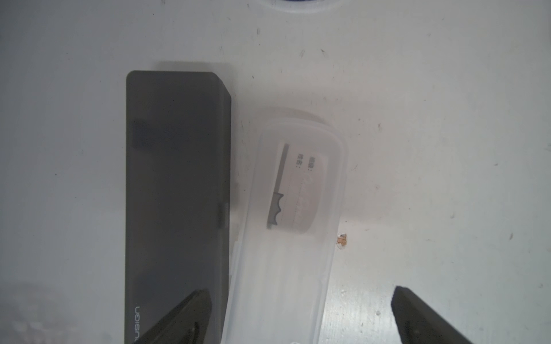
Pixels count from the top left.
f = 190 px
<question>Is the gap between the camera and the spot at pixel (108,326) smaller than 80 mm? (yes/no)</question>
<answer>no</answer>
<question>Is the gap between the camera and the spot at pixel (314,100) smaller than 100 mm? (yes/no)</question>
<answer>no</answer>
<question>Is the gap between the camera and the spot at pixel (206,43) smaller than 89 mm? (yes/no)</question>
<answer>no</answer>
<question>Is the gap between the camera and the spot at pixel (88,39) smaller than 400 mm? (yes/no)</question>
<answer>yes</answer>
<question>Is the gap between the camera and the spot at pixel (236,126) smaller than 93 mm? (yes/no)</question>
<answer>no</answer>
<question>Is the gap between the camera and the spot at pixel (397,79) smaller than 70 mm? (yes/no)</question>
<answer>no</answer>
